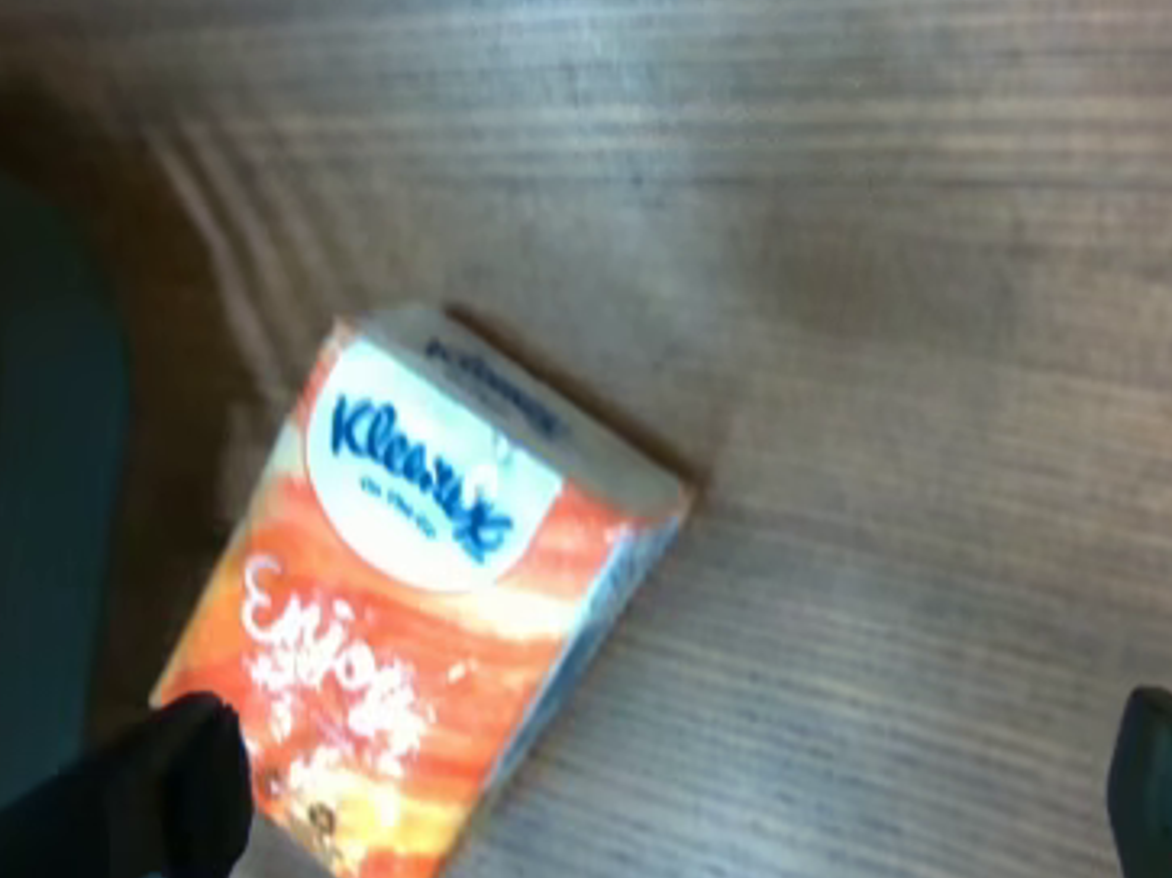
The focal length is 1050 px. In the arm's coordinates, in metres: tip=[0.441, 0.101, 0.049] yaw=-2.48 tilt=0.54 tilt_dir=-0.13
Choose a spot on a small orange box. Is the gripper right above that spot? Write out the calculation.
Small orange box: at (460, 524)
Going straight down, the gripper lands at: (828, 589)
Error right in the picture ≈ -0.042 m
Error up in the picture ≈ 0.011 m
Picture right, in the arm's axes = (cos(yaw), sin(yaw)) = (cos(-2.48), sin(-2.48)) = (-0.789, -0.614)
Picture up, in the arm's axes = (-sin(yaw), cos(yaw)) = (0.614, -0.789)
Move = error right × picture right + error up × picture up = -0.042 × (-0.789, -0.614) + 0.011 × (0.614, -0.789) = (0.040, 0.017) m
Goal = tip + move = (0.441, 0.101) + (0.040, 0.017) = (0.481, 0.118) m
Length of the move = √(0.040² + 0.017²) = 0.043 m
Lined up (within 0.02 m)? 0.043 ≥ 0.02, so no
